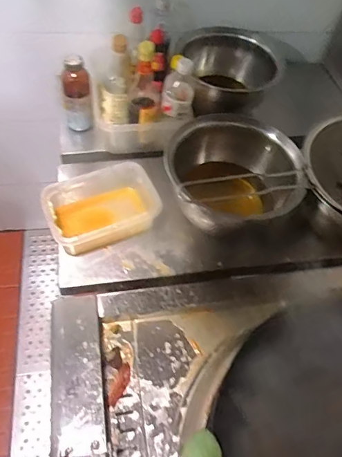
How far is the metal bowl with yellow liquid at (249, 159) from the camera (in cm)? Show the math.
Edges: (166, 173), (305, 173)
Real span ≈ 27.0 cm
Span in the image = 305 - 166 = 139 px
Focal length ≈ 420 px
Depth = focal length × real span / span in the image = 420 × 27.0 / 139 = 81.6 cm
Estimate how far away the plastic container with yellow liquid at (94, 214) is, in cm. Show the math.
Edges: (47, 225), (155, 189)
Real span ≈ 22.2 cm
Span in the image = √((155 - 47)² + (225 - 189)²) = 114 px
Depth = focal length × real span / span in the image = 420 × 22.2 / 114 = 81.8 cm
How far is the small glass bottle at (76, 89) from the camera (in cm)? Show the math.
Edges: (73, 56), (79, 132)
Real span ≈ 17.2 cm
Span in the image = √((79 - 73)² + (132 - 56)²) = 76 px
Depth = focal length × real span / span in the image = 420 × 17.2 / 76 = 95.1 cm
